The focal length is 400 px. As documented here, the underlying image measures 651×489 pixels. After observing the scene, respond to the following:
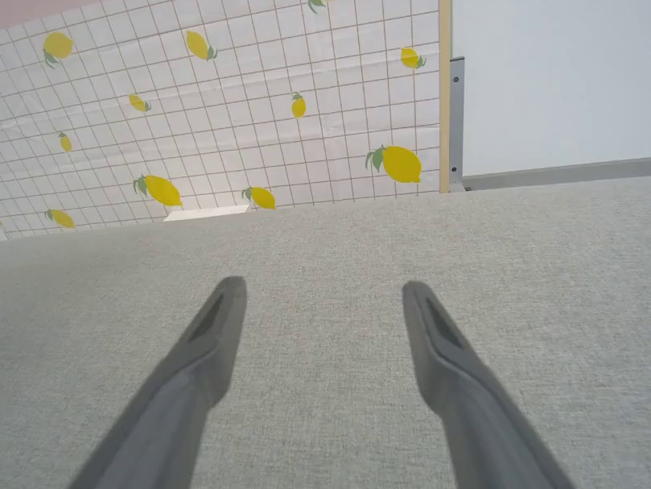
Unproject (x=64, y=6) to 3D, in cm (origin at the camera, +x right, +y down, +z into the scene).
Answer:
(-52.1, -47.6, 76.8)

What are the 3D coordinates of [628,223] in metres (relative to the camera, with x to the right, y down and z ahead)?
(0.221, -0.015, 0.294)

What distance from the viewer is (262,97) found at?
83.0cm

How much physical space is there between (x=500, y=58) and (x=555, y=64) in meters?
0.119

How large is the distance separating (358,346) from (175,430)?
167mm

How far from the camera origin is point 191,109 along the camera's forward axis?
85.8 cm

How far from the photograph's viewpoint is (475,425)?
0.223 feet

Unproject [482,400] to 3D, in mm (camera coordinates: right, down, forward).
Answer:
(28, 28, 71)

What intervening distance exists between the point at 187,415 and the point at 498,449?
0.054 meters

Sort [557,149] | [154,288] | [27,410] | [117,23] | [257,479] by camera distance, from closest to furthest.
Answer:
[257,479] < [27,410] < [154,288] < [117,23] < [557,149]

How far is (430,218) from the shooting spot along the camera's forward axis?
350mm

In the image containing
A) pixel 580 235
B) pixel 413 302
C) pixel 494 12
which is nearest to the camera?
pixel 413 302

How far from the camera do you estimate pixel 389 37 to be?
2.445 feet

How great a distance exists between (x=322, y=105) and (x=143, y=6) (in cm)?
39.4

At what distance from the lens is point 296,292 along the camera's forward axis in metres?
0.278

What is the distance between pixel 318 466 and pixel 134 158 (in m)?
0.938

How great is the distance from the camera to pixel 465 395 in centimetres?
7.3

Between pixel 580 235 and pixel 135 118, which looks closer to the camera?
pixel 580 235

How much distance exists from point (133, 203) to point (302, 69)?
0.554 metres

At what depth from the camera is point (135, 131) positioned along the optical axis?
89.9cm

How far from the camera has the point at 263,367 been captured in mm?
224

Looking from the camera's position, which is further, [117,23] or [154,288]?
[117,23]

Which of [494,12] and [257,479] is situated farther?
[494,12]
